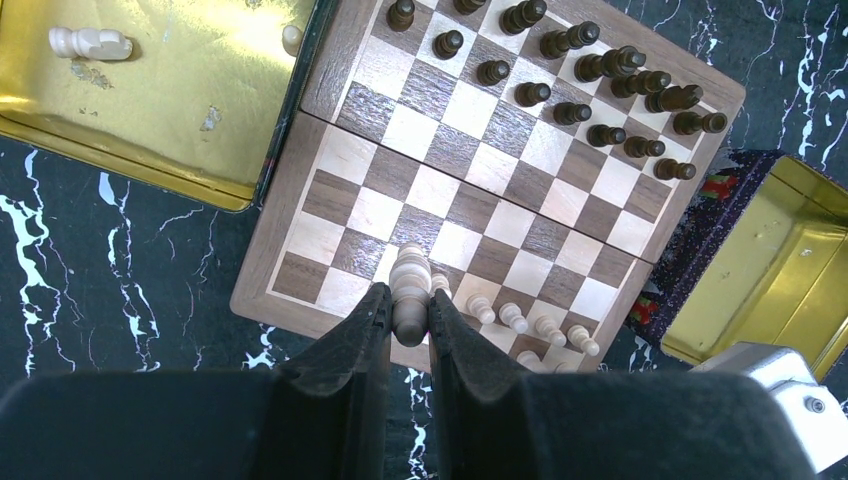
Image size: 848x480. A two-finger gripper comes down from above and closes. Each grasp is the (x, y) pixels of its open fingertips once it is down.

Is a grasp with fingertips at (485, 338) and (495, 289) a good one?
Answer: No

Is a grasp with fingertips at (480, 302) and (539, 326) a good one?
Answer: No

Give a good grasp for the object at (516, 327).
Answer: [[505, 338], [513, 289]]

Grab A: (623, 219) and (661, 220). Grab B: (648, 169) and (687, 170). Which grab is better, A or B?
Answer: B

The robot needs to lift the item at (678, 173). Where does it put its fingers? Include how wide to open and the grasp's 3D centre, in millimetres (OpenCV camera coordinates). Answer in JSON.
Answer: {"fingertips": [[649, 188], [688, 152]], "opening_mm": 38, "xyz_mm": [183, -53, 311]}

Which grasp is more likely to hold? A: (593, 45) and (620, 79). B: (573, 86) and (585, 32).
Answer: A

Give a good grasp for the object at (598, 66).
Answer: [[595, 39], [614, 90]]

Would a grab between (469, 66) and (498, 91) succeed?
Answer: Yes

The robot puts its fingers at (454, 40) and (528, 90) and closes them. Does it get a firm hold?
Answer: No

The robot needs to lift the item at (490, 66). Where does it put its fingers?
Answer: [[480, 44], [495, 100]]

